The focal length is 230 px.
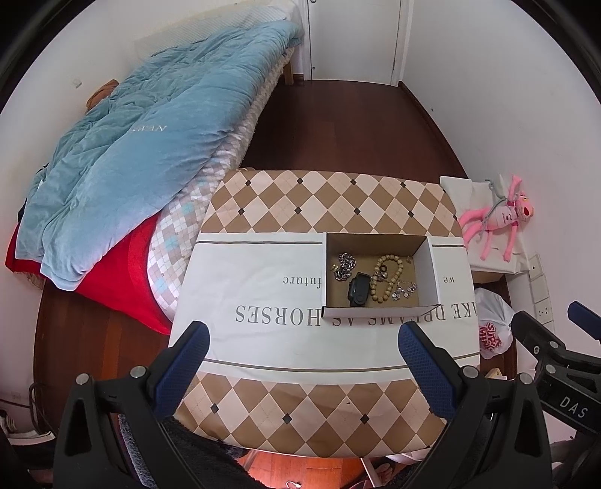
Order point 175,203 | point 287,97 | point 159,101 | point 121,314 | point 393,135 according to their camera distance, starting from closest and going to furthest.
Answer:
point 175,203, point 159,101, point 121,314, point 393,135, point 287,97

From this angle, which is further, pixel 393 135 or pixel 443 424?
pixel 393 135

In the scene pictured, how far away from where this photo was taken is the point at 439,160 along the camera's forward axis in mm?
1189

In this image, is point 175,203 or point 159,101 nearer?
point 175,203

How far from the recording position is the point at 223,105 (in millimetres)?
491

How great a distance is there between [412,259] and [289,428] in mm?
363

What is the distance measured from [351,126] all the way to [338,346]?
4.731 feet

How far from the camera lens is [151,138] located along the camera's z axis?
1.230ft

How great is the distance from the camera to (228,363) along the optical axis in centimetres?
33.5

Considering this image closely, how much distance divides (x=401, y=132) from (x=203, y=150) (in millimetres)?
1389

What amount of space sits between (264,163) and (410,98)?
4.989 feet

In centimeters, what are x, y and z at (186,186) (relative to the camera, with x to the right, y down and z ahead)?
(-27.7, -16.6, 48.4)

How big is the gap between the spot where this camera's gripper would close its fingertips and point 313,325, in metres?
0.243

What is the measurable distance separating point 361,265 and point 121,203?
477 millimetres

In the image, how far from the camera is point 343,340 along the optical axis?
346 mm

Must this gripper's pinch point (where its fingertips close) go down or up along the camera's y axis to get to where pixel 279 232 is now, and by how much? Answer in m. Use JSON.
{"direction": "up", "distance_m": 0.080}

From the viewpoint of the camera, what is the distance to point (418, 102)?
142.3 centimetres

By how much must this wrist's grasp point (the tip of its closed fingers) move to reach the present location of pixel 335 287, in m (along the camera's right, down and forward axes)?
(0.056, 0.020, 0.255)

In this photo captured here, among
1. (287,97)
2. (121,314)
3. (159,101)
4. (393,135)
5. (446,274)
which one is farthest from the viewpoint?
(287,97)

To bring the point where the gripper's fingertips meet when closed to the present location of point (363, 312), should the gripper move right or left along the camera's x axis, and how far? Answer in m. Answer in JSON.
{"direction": "right", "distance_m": 0.090}

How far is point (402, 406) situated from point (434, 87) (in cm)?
183.4

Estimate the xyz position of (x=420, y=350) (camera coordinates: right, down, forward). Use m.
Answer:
(0.051, 0.041, 0.085)

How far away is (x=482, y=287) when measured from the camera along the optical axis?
764 millimetres

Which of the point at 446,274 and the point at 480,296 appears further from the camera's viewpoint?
the point at 480,296

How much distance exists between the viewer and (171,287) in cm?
40.0

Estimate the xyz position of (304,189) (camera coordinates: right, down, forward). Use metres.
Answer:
(0.005, -0.143, 0.489)

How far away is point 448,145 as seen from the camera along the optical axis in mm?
1141
